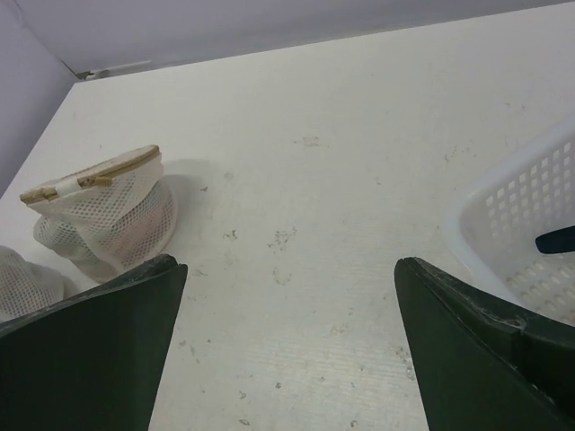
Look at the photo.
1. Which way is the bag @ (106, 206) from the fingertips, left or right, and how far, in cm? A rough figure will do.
Left: 20 cm
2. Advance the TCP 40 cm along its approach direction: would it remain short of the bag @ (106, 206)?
Nope
